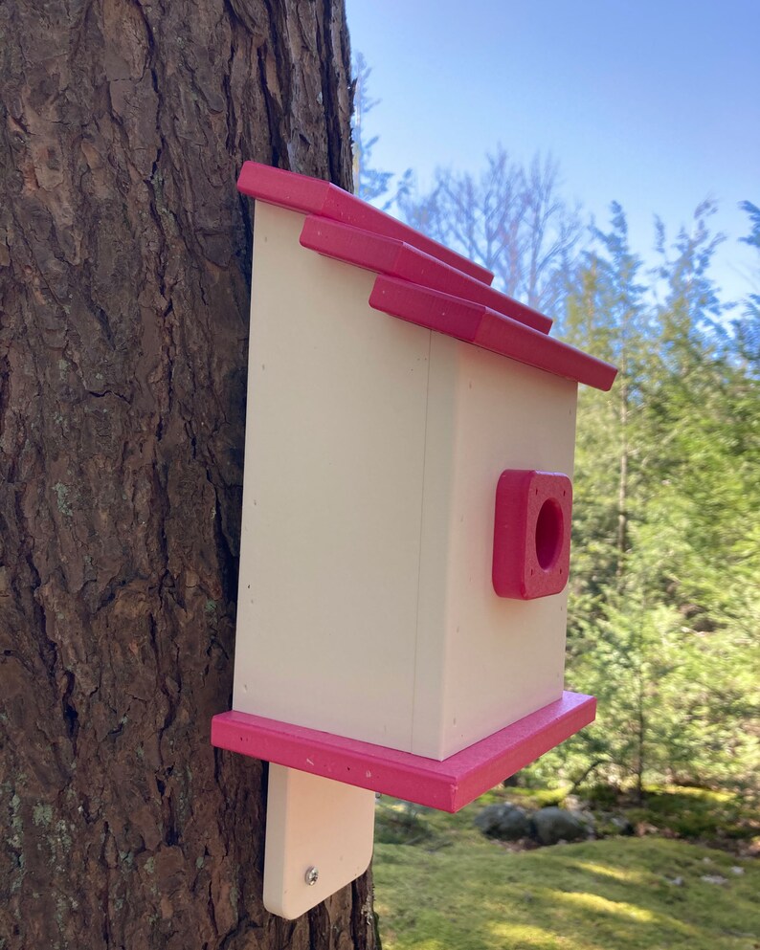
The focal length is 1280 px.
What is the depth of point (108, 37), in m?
0.677
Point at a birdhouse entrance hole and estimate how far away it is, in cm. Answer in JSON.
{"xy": [548, 534], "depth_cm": 72.6}
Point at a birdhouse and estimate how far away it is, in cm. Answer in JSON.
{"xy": [395, 530], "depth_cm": 63.3}
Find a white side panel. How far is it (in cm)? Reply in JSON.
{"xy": [328, 497], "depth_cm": 65.4}
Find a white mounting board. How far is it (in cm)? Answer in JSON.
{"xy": [312, 838], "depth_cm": 71.5}
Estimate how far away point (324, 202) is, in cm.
63.9
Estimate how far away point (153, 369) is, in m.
0.678
